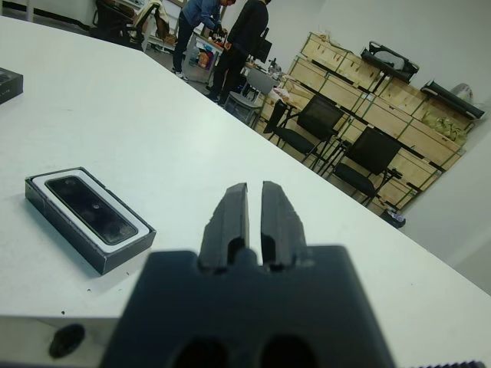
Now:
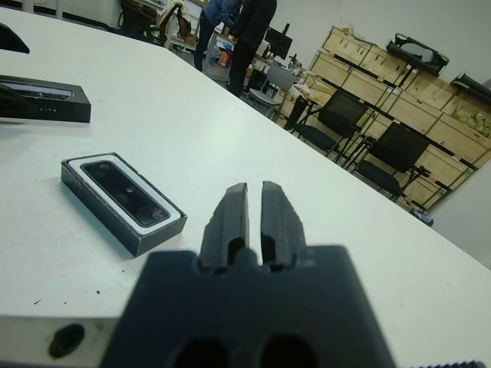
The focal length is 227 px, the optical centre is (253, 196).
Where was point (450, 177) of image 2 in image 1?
[420, 178]
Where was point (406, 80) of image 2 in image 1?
[380, 87]
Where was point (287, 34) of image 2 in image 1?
[266, 38]
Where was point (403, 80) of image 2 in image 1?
[376, 87]
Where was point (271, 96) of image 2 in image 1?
[252, 99]
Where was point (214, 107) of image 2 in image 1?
[190, 114]
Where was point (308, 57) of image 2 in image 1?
[287, 62]
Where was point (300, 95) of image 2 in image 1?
[279, 99]
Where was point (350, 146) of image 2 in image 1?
[328, 150]
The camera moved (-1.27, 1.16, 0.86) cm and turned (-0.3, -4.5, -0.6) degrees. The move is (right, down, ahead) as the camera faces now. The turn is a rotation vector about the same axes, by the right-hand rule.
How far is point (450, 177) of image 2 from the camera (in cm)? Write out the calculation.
In image 1: (420, 178)
Lens distortion: small
With the camera's turn undone = (420, 178) rotated by (0.3, 4.5, 0.6) degrees = (450, 178)
Disparity in y = 178 - 177 = 1 px, too small to triangulate
Estimated depth ≈ 245.7 cm
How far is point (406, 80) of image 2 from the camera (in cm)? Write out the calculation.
In image 1: (380, 87)
Lens distortion: small
With the camera's turn undone = (380, 87) rotated by (0.3, 4.5, 0.6) degrees = (406, 82)
Disparity in y = 82 - 80 = 2 px, too small to triangulate
Estimated depth ≈ 263.5 cm
